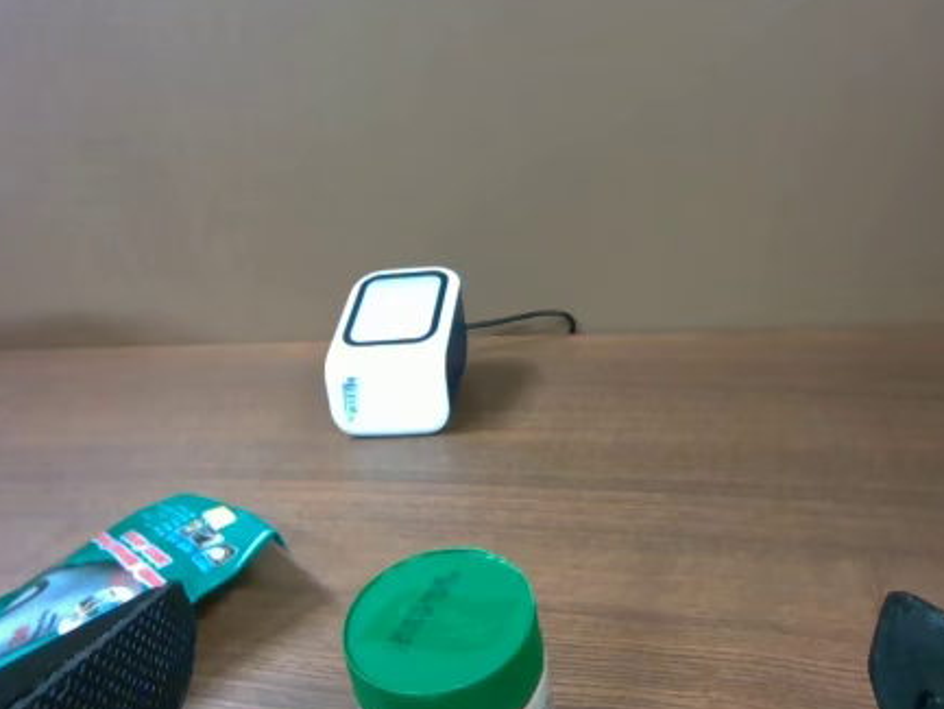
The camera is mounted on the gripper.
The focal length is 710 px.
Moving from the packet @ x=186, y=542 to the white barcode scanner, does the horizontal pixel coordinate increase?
yes
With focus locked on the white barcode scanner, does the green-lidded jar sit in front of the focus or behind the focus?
in front of the focus
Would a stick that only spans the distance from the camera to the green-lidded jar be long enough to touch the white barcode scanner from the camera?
no
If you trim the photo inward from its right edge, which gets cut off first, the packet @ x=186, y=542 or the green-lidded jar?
the green-lidded jar
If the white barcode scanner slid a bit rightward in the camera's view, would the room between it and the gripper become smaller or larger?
smaller
